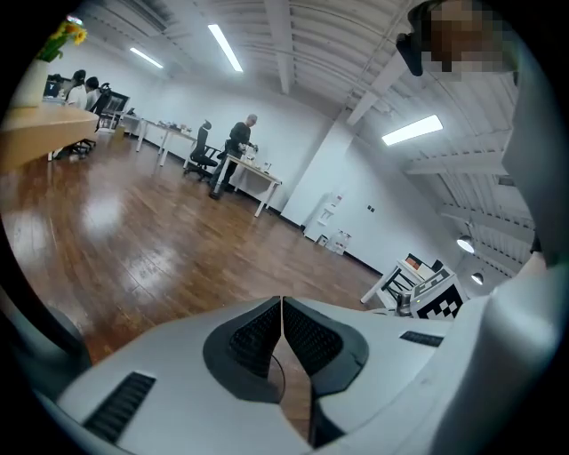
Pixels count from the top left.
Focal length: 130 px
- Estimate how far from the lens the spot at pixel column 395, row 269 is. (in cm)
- Roughly 142.0 cm.
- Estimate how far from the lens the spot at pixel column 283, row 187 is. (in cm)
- Roughly 295.4 cm.
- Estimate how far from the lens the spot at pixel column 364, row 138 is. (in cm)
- Roughly 239.0 cm.
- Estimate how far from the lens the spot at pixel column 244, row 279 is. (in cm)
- Roughly 94.8 cm.
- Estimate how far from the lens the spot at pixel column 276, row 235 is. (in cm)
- Roughly 202.5 cm.
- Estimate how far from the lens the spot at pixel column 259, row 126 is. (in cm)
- Roughly 260.9 cm.
